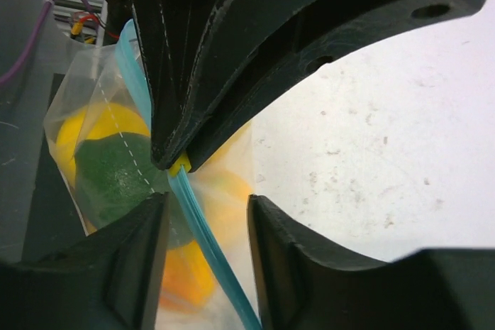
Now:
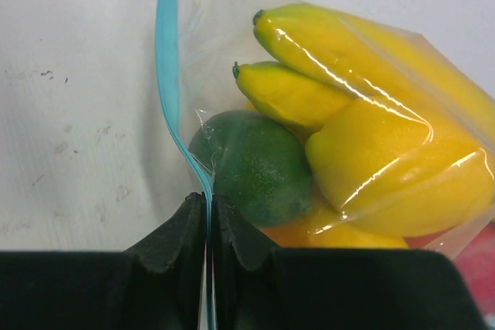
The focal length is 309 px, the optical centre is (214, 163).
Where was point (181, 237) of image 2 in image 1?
on the gripper
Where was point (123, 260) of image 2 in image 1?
on the gripper
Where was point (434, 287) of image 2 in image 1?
on the gripper
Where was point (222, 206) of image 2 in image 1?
on the gripper
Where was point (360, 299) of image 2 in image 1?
on the gripper
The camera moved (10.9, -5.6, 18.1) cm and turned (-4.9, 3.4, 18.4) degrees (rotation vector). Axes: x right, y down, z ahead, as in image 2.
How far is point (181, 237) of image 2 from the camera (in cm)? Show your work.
Match in image 1: it moves with the camera, so can't triangulate
Estimated depth ≈ 9.0 cm
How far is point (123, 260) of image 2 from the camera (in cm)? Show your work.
Match in image 1: it moves with the camera, so can't triangulate
Estimated depth ≈ 3.7 cm
